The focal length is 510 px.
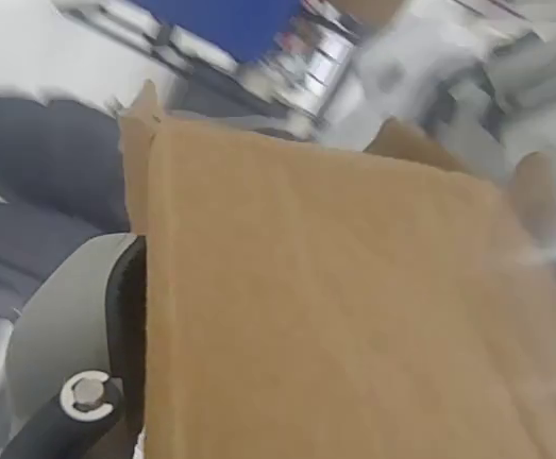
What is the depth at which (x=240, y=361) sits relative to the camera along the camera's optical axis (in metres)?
0.071

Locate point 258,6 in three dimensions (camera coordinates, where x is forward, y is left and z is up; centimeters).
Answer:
(67.1, 2.5, 27.5)

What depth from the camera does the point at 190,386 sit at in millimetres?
66

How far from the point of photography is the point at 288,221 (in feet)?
0.305

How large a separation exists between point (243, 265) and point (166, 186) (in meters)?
0.020

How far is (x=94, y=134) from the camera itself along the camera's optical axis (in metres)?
0.832

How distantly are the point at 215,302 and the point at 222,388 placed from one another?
0.014 meters

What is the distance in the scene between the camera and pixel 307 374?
74mm

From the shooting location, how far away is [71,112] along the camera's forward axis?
2.805 ft

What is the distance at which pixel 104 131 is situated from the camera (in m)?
0.841

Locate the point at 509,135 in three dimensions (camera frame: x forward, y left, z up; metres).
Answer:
(0.297, -0.116, 0.047)

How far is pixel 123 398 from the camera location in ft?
0.255

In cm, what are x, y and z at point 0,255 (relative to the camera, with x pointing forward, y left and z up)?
(71.1, 41.7, -3.5)

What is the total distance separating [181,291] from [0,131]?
2.968 feet

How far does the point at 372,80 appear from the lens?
1.377ft
